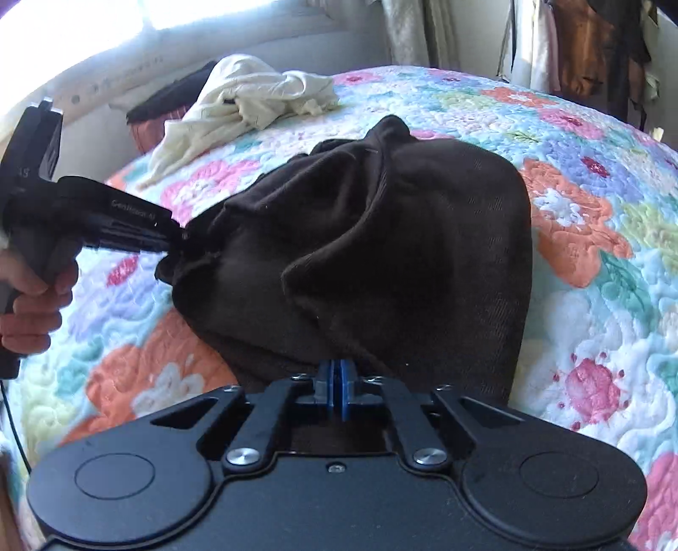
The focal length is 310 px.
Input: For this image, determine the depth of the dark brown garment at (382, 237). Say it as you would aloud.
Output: six inches
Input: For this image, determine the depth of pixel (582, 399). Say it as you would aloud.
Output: five inches
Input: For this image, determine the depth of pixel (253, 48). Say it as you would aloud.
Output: thirty-five inches
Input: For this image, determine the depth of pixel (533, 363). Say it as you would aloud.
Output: six inches
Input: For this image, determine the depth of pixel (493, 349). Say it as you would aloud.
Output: six inches
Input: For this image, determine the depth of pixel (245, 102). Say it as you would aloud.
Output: eighteen inches
